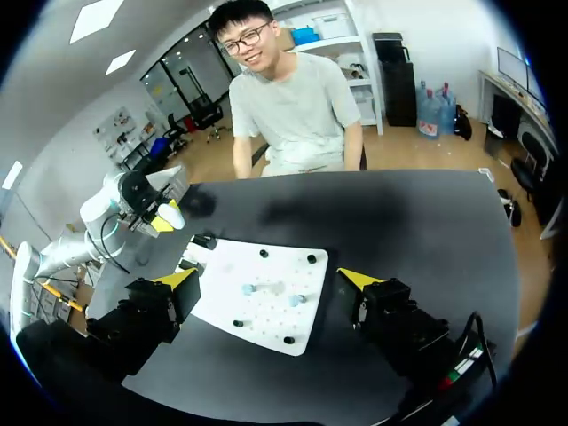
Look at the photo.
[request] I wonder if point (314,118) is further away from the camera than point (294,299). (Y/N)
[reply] Y.
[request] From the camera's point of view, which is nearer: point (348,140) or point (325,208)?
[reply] Of point (348,140) and point (325,208), nearest the camera position is point (325,208).
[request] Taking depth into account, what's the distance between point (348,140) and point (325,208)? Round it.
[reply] The 3D distance between point (348,140) and point (325,208) comes to 41cm.
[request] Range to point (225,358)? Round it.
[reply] Point (225,358) is at a depth of 21cm.
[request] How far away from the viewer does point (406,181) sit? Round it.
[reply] Relative to the camera, point (406,181) sits at a depth of 29cm.
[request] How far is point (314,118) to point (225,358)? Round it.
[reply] The distance of point (314,118) from point (225,358) is about 68cm.
